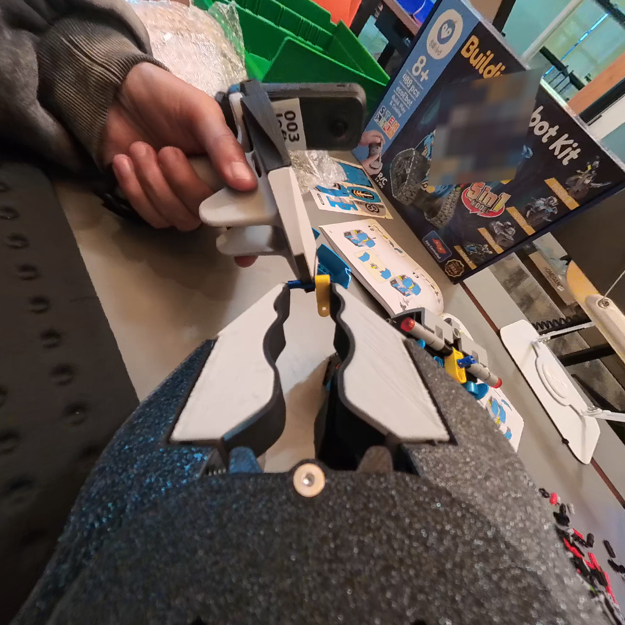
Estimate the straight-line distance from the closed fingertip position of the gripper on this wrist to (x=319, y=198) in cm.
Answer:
26.6

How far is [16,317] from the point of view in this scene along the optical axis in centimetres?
13.5

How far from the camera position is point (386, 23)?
1.493 m

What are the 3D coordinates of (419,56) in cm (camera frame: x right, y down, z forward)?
(15.2, -36.3, 37.3)

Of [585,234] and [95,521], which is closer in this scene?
[95,521]

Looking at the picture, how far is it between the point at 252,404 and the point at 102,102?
20.7 cm

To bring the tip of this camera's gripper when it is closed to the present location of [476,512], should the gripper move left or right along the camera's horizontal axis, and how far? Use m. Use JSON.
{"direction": "right", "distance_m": 0.032}

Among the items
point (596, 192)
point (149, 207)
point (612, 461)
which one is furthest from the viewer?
point (612, 461)

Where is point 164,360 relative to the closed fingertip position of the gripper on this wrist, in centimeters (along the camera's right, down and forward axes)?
(-10.0, 4.8, 2.7)

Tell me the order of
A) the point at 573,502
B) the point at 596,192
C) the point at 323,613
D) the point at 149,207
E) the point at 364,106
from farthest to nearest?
the point at 573,502, the point at 596,192, the point at 364,106, the point at 149,207, the point at 323,613

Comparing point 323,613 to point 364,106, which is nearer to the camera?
point 323,613

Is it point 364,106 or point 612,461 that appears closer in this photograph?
point 364,106

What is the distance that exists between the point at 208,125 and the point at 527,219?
0.405 metres

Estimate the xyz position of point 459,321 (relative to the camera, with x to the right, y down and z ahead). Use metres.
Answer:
(0.212, 0.013, 0.378)

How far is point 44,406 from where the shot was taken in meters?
0.126

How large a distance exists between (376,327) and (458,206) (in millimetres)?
407

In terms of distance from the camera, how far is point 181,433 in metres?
0.064

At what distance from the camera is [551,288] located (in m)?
3.088

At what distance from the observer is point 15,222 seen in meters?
0.155

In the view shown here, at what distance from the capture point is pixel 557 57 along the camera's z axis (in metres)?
3.133

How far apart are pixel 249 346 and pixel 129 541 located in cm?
5.5

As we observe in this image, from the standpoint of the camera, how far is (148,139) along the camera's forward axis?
17.8 cm

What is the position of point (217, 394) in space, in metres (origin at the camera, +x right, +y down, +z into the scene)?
(-0.027, 0.023, 0.074)

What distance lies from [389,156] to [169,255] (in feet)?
1.356

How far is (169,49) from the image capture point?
29.1cm

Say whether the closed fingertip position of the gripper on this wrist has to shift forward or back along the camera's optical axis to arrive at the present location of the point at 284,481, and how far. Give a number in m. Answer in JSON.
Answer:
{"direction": "back", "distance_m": 0.101}

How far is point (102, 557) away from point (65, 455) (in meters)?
0.117
